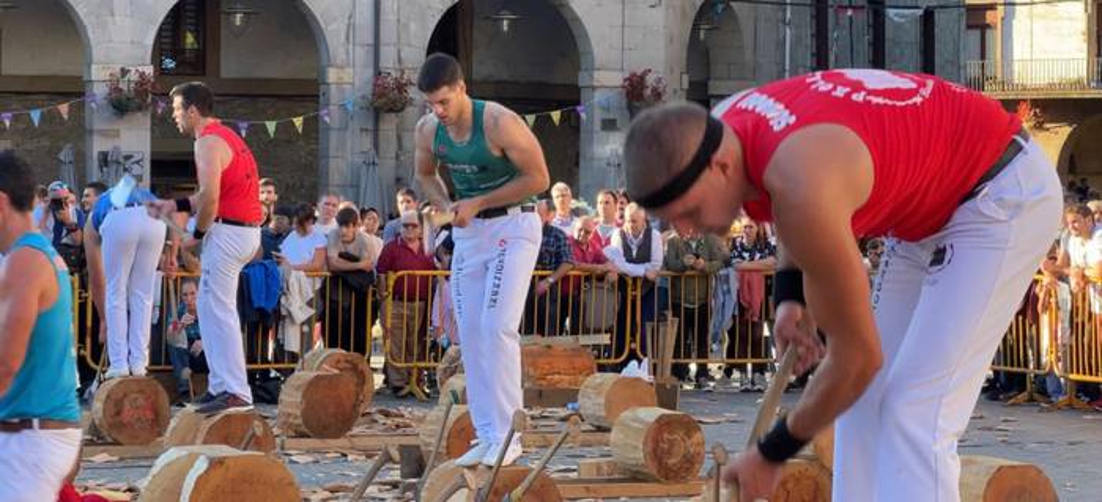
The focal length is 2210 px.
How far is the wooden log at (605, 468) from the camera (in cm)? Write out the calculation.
Edges: (577, 475), (627, 475)
True span ~ 26.9 cm
Apparent span = 627 - 577 = 50 px
Depth = focal length * true span / apparent span = 2210 * 26.9 / 50 = 1189.0 cm
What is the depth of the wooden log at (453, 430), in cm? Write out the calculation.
Edges: (417, 432), (474, 432)
True span ~ 30.4 cm
Apparent span = 474 - 417 = 57 px
Depth = focal length * true span / apparent span = 2210 * 30.4 / 57 = 1178.7 cm
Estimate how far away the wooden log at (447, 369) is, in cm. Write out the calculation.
Edges: (459, 346), (437, 386)
True span ~ 33.0 cm
Apparent span = sqrt((459 - 437)**2 + (386 - 346)**2) = 46 px
Depth = focal length * true span / apparent span = 2210 * 33.0 / 46 = 1585.4 cm
